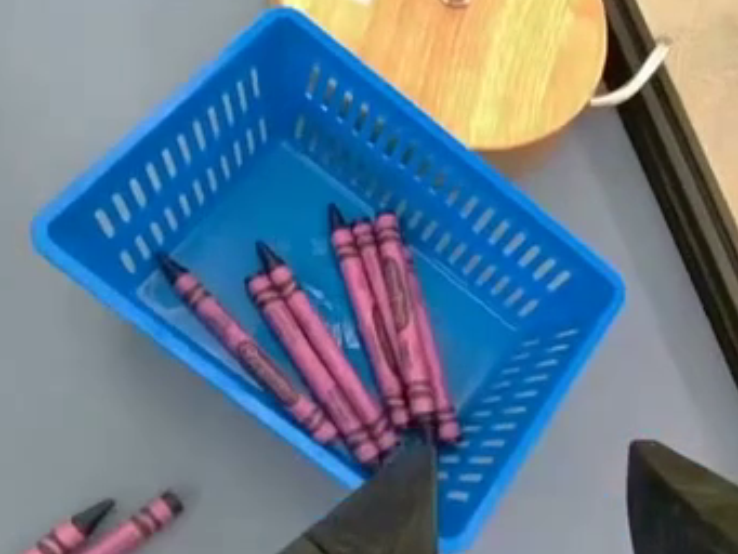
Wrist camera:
1. Holding the pink crayon @ (217, 321) still, which way must the gripper be shifted, right or left as the camera sees it, to end up at the pink crayon @ (217, 321)?
left
2. If a hand at the photo's centre reaches for the pink crayon @ (217, 321), does it go left or right?
left
